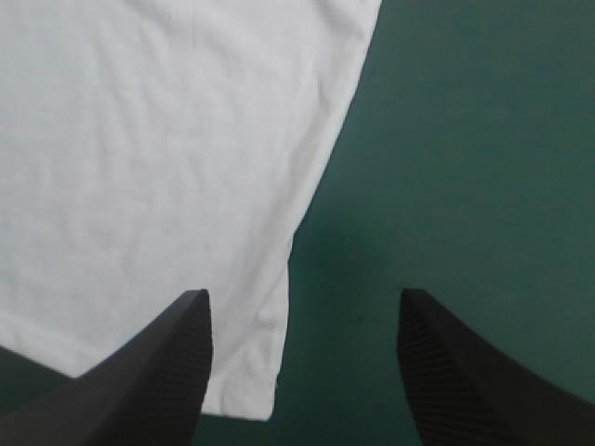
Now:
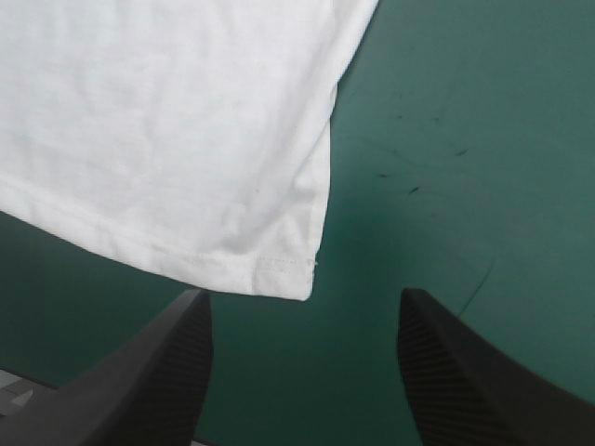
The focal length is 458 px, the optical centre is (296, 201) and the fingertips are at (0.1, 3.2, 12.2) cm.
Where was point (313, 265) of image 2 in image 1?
[274, 387]
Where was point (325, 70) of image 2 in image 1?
[283, 223]
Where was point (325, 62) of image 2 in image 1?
[283, 216]
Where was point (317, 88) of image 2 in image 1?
[276, 237]
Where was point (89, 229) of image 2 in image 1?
[71, 355]
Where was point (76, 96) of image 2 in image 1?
[60, 236]
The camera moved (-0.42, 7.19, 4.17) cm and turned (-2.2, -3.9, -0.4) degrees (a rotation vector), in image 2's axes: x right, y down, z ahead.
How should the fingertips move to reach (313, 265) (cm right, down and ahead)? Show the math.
In image 1: (274, 387)
Lens distortion: small
Corrected for the turn = (274, 387) rotated by (2.2, 3.9, 0.4) degrees = (304, 367)
Parallax in y = 367 - 265 = 102 px
Pixels from centre = 367 - 201 = 166 px
Depth = (focal length · move down - pixels from centre · move ahead) / parallax = (458 · 7.19 - 166 · 4.17) / 102 = (3293.02 - 692.22) / 102 = 2600.8 / 102 = 25.5 cm
Right of the camera = (x - centre x) · depth / focal length = (313 - 296) · 25.5 / 458 = 0.9 cm
Down from the camera = (y - centre y) · depth / focal length = (265 - 201) · 25.5 / 458 = 3.6 cm
Offset = (right, down, depth) - fingertips = (0.9, 3.6, 25.5) - (0.1, 3.2, 12.2) = (0.8, 0.4, 13.3) cm
Between the fingers? no
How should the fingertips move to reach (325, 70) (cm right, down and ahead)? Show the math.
In image 1: (283, 223)
Lens distortion: small
Corrected for the turn = (283, 223) rotated by (2.2, 3.9, 0.4) degrees = (314, 205)
Parallax in y = 205 - 70 = 135 px
Pixels from centre = 205 - 201 = 4 px
Depth = (focal length · move down - pixels from centre · move ahead) / parallax = (458 · 7.19 - 4 · 4.17) / 135 = (3293.02 - 16.68) / 135 = 3276.34 / 135 = 24.3 cm
Right of the camera = (x - centre x) · depth / focal length = (325 - 296) · 24.3 / 458 = 1.5 cm
Down from the camera = (y - centre y) · depth / focal length = (70 - 201) · 24.3 / 458 = -7.0 cm
Offset = (right, down, depth) - fingertips = (1.5, -7.0, 24.3) - (0.1, 3.2, 12.2) = (1.4, -10.2, 12.1) cm
Between the fingers? no
